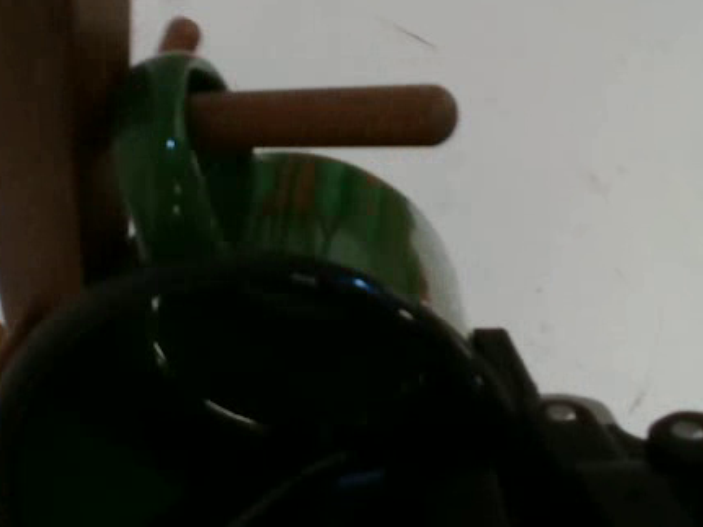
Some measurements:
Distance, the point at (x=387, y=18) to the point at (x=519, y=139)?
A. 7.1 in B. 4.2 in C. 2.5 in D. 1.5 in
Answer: B.
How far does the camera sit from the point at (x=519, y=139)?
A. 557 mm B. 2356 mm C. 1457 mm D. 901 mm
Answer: A.
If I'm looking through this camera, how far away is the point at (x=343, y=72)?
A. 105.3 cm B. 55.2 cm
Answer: B.
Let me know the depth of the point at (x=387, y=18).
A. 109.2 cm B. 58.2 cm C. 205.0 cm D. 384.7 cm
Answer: B.
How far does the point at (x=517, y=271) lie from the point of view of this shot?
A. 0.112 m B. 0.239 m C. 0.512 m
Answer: C.
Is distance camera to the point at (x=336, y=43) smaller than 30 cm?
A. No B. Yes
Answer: A.
